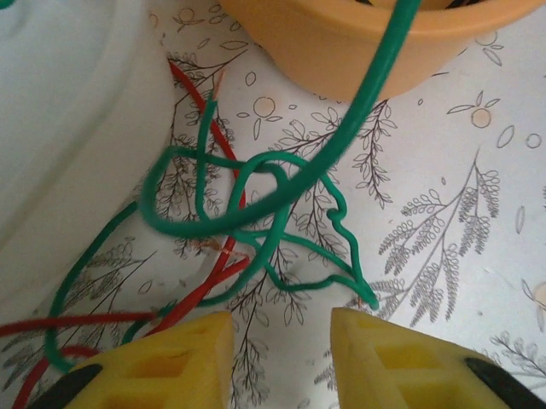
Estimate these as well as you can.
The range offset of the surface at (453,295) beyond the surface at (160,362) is 0.053 metres.
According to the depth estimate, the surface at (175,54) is 0.142 metres from the camera.
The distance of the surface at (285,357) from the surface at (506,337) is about 0.084 metres.
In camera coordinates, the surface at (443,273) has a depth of 0.127 metres.
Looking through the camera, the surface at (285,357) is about 0.124 metres away.
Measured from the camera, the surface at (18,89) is 0.138 metres away.
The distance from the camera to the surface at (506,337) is 0.124 metres.
